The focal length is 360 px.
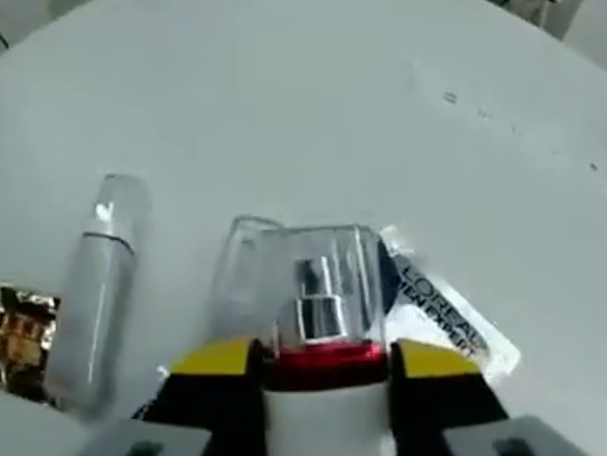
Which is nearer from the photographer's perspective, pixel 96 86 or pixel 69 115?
pixel 69 115

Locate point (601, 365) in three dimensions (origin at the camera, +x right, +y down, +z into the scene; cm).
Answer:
(21.3, 11.1, 17.6)

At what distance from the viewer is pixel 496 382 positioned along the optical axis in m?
0.168

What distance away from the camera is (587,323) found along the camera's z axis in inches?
7.71

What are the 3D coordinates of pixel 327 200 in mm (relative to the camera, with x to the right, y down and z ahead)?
(16, -18, 226)

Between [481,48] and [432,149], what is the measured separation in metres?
0.298

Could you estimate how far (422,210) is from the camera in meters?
0.233

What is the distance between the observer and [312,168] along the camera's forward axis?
23.9cm

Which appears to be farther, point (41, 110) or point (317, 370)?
point (41, 110)

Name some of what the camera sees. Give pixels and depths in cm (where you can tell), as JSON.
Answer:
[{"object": "table", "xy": [349, 71], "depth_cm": 31.6}, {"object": "flat box", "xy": [442, 311], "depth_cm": 19.0}, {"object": "gold packet", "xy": [17, 338]}]

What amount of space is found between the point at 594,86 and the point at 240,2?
66.8 cm

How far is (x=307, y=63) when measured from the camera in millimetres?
313

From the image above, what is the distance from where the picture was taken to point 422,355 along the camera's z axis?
0.326ft

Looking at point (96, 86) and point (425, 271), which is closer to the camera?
point (425, 271)

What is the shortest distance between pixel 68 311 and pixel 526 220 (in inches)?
12.18

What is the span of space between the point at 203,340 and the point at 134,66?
0.835 feet

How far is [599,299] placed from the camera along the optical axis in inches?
8.21

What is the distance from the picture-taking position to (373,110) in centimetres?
28.6
